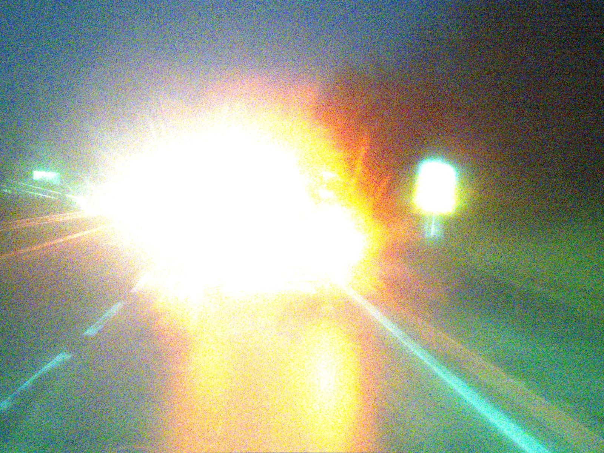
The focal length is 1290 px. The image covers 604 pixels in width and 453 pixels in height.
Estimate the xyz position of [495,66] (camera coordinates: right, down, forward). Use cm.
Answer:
(591, -485, 3956)

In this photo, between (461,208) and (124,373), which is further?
(461,208)

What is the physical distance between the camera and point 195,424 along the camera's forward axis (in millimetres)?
8425

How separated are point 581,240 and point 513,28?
1317cm

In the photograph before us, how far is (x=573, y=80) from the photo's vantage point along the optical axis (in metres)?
36.5

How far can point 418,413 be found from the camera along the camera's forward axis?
9426 millimetres

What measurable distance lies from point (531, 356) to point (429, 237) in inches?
1110

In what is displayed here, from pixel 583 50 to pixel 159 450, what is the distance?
30.2m

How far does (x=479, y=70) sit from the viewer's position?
130 feet

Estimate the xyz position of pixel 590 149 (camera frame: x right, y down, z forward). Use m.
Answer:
(8.28, -2.20, 37.19)

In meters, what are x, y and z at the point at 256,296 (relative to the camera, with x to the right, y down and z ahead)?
(-0.58, 0.88, 16.40)

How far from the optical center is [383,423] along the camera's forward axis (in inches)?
337

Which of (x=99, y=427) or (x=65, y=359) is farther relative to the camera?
(x=65, y=359)

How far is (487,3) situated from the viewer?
39.2m

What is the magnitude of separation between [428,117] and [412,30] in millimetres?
2698

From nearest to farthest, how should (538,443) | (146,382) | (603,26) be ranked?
(538,443) < (146,382) < (603,26)

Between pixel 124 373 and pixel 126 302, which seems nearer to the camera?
pixel 124 373

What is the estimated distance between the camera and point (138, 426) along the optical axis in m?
8.48

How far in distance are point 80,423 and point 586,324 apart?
7825mm

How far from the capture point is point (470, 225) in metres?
40.0

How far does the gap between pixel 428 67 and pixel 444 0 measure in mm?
2108

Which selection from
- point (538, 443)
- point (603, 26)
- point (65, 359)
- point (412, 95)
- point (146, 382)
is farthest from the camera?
point (412, 95)

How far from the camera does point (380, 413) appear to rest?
30.5 ft
